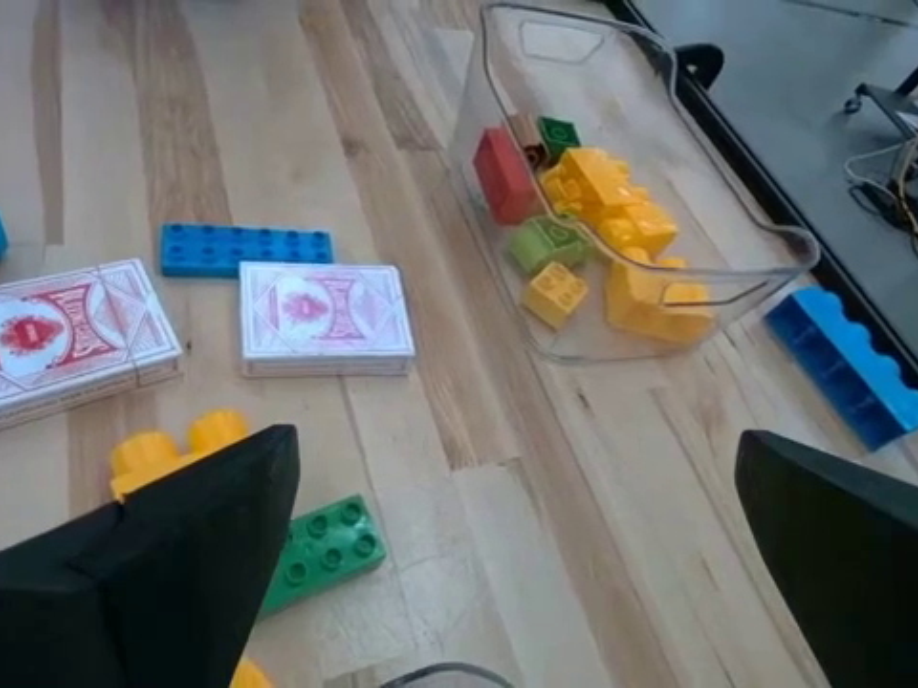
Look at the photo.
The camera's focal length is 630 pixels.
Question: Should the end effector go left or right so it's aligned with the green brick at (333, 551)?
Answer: Left

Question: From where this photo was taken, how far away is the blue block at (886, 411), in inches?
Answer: 17.3 in

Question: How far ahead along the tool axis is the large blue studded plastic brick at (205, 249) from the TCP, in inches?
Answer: 10.1 in

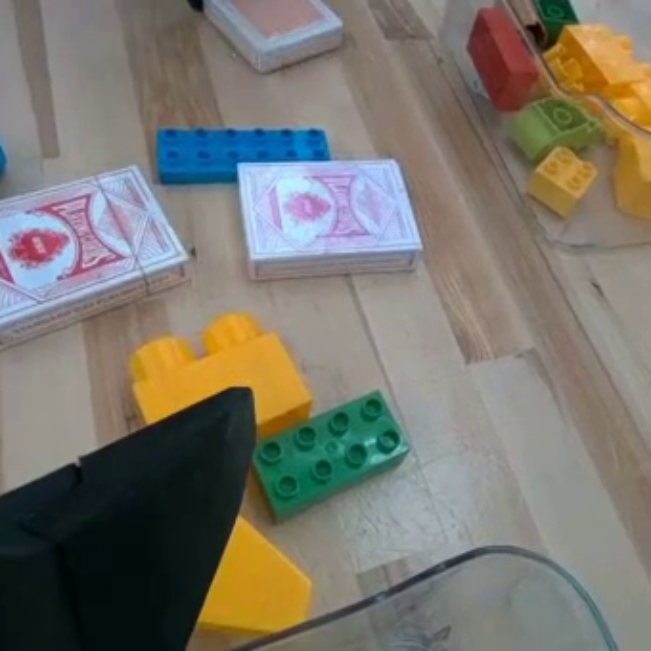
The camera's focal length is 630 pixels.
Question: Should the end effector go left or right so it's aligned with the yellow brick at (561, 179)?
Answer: Right

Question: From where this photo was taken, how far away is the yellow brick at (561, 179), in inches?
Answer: 14.5 in

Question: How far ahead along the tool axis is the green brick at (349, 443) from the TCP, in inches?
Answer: 5.5 in

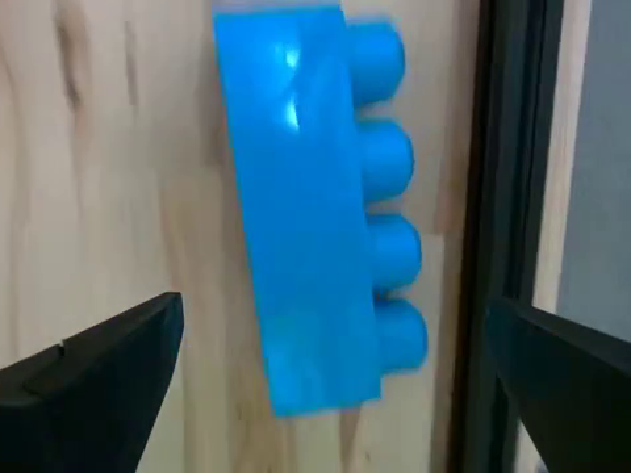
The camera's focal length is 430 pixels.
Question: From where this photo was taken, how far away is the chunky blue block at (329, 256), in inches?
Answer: 5.5 in

